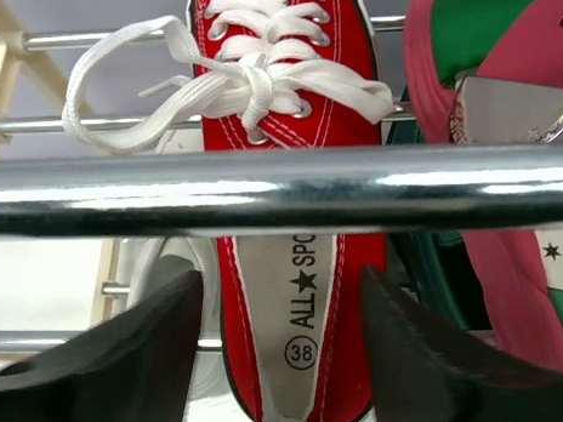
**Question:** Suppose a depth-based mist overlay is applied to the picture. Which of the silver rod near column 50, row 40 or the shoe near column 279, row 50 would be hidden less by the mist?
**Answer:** the shoe

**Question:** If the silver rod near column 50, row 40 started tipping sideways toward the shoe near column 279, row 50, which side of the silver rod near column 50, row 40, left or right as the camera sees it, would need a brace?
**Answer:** right

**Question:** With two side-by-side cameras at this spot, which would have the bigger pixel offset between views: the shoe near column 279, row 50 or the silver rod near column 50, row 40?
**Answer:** the shoe

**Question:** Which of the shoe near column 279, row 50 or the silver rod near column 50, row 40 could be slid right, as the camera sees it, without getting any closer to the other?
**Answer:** the shoe

